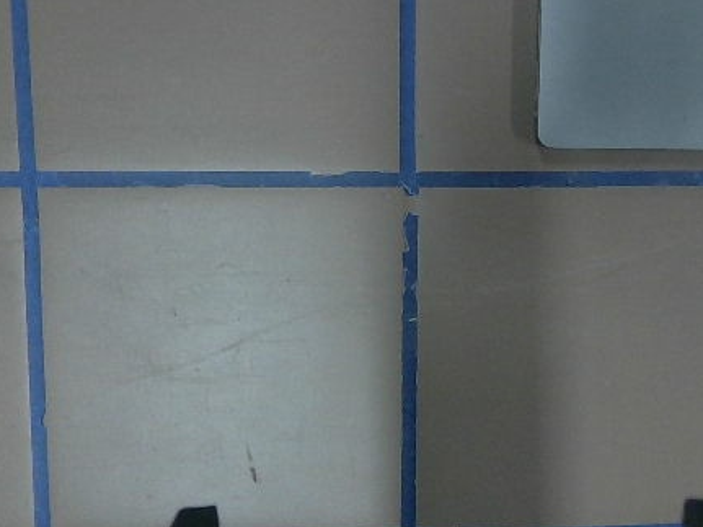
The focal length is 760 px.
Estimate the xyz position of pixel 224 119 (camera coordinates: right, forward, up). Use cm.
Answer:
(-8.0, 48.2, 9.1)

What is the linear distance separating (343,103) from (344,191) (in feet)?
0.183

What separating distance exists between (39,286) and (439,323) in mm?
259

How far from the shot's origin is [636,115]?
18.45 inches

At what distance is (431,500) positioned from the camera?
1.677ft

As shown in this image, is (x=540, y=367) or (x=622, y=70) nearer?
(x=622, y=70)

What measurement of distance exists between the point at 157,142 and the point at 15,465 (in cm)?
23.3

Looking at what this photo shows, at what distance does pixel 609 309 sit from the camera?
493 millimetres

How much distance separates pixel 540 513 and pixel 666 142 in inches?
10.21

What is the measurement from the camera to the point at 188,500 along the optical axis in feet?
1.685

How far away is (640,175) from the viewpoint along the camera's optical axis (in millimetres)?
482

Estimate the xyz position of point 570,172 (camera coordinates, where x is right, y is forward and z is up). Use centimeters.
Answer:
(14.1, 48.2, 5.9)

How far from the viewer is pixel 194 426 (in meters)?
0.507

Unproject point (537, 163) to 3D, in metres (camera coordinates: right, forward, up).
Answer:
(0.120, 0.482, 0.064)

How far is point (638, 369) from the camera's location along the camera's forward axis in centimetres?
49.8

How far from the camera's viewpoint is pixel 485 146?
0.481 meters

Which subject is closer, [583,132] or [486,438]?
[583,132]

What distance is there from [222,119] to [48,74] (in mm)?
111

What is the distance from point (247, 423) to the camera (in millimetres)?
507

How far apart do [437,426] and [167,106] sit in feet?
0.892

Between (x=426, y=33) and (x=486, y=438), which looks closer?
(x=426, y=33)
